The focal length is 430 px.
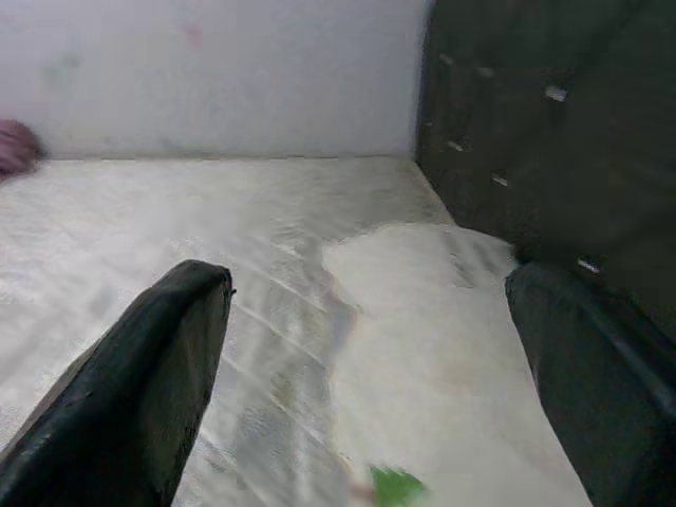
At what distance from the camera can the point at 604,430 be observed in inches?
2.77

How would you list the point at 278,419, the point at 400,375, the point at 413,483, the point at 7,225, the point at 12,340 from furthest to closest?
1. the point at 7,225
2. the point at 12,340
3. the point at 278,419
4. the point at 400,375
5. the point at 413,483

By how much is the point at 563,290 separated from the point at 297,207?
3.413ft

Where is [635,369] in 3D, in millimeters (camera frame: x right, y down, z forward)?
(43, 18, 64)

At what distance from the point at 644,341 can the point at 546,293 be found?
0.85 inches

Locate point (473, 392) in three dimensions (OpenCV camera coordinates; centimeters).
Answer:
(11.6, 12.6, 38.3)

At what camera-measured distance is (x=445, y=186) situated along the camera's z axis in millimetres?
1103

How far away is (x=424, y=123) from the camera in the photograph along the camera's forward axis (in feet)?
4.289

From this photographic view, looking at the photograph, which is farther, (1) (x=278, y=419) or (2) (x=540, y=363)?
(1) (x=278, y=419)

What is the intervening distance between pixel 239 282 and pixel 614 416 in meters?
0.777

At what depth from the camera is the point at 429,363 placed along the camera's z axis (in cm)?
42.9

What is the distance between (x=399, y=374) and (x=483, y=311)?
0.134 m

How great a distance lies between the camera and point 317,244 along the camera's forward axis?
0.939 metres

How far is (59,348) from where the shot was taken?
649mm

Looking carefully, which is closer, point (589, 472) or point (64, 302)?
point (589, 472)

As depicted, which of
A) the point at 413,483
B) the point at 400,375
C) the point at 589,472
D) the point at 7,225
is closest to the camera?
the point at 589,472

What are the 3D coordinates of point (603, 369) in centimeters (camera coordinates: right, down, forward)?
(4.3, 1.9, 7.0)

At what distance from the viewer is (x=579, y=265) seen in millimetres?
565

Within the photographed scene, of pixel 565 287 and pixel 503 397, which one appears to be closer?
pixel 565 287

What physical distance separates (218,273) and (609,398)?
0.076 meters

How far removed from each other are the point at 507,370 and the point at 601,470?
352mm

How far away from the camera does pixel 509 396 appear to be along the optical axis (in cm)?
37.5

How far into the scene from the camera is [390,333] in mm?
449
